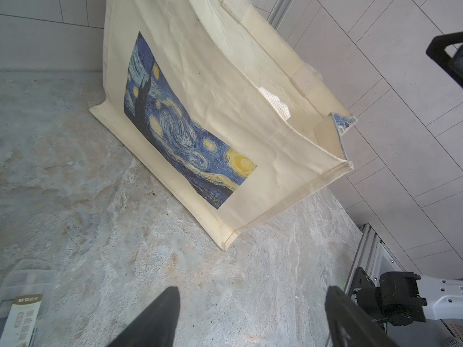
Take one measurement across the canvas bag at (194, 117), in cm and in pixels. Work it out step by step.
Real size ≈ 32.8 cm
Opposite edges: (145, 165), (279, 37)
Apparent size = √((279 − 145)² + (165 − 37)²) = 185 px
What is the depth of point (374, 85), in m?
0.56
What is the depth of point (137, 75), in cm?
26.5
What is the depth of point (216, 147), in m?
0.25
